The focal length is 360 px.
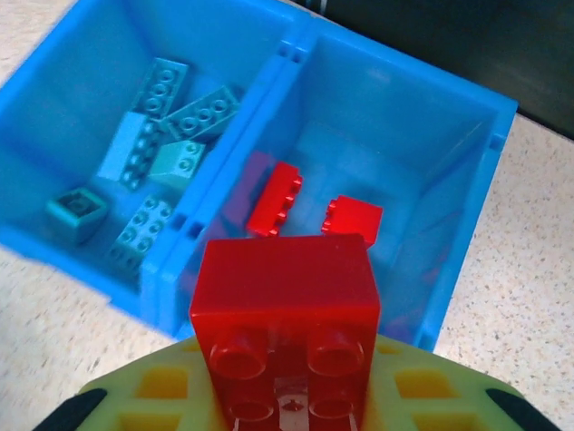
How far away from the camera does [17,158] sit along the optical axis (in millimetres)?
246

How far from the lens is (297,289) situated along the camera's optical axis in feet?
0.197

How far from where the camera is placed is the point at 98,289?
24.9 cm

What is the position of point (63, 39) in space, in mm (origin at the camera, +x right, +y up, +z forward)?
(-152, 120, 241)

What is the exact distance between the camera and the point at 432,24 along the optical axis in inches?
13.27

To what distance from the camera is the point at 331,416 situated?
0.231 ft

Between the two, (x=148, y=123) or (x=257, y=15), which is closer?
(x=257, y=15)

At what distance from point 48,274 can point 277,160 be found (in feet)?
0.717

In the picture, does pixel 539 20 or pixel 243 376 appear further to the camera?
pixel 539 20

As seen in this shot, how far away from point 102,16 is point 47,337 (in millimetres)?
255

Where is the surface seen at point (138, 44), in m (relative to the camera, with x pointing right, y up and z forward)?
(-0.129, 0.148, 0.307)

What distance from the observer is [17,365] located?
28.1cm

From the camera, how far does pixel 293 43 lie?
24.1cm

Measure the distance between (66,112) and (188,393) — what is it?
10.91 inches

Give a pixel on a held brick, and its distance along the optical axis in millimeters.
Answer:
(286, 297), 59 millimeters

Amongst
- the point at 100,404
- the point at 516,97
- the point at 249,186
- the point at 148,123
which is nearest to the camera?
the point at 100,404

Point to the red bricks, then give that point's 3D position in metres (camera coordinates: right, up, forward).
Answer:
(275, 199), at (-0.010, 0.013, 0.291)

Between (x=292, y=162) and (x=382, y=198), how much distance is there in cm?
9.0

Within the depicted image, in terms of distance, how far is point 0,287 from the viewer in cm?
29.8

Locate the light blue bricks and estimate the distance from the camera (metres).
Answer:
(147,147), 0.311 metres
